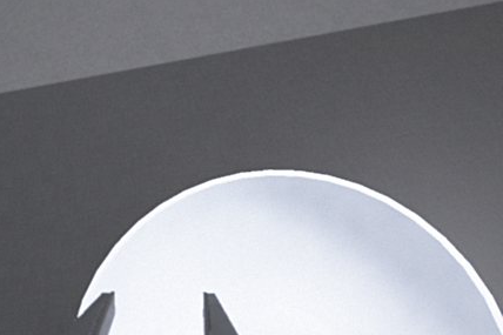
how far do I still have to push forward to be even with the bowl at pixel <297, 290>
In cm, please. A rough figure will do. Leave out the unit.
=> 10
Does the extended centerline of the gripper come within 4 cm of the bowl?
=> No
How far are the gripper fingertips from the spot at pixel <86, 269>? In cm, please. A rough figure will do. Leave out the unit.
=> 15
